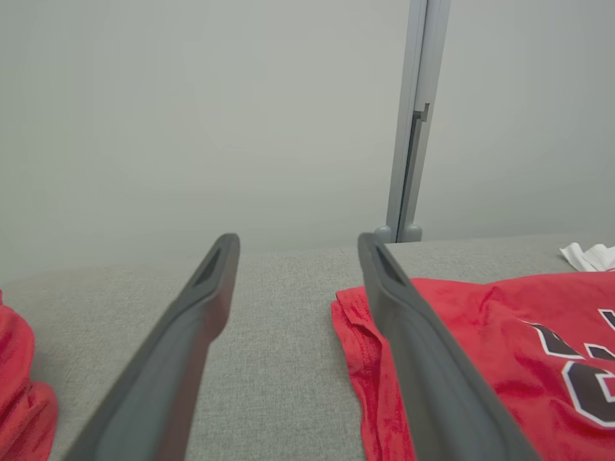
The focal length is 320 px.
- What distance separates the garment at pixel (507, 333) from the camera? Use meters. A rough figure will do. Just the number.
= 0.22
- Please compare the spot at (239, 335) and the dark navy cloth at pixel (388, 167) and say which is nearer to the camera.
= dark navy cloth not visible
